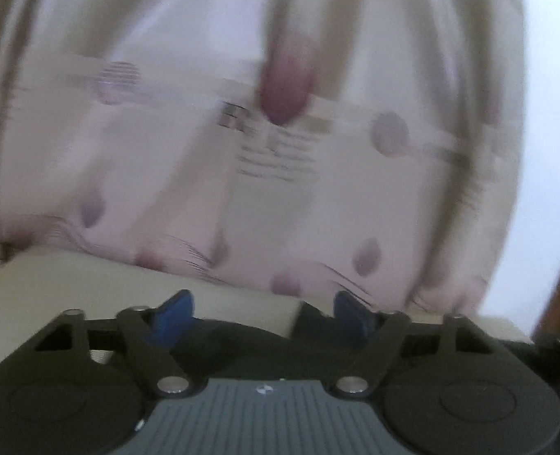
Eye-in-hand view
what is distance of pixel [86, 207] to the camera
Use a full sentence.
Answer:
Relative to the camera, pixel [86, 207] sits at a depth of 18.6 inches.
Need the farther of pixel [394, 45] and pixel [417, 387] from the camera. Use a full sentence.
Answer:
Of pixel [394, 45] and pixel [417, 387], the one sitting further away is pixel [394, 45].
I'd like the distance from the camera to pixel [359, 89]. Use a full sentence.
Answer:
Pixel [359, 89] appears at a camera distance of 17.6 inches.
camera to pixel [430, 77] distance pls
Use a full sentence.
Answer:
The camera is separated from pixel [430, 77] by 18.4 inches.
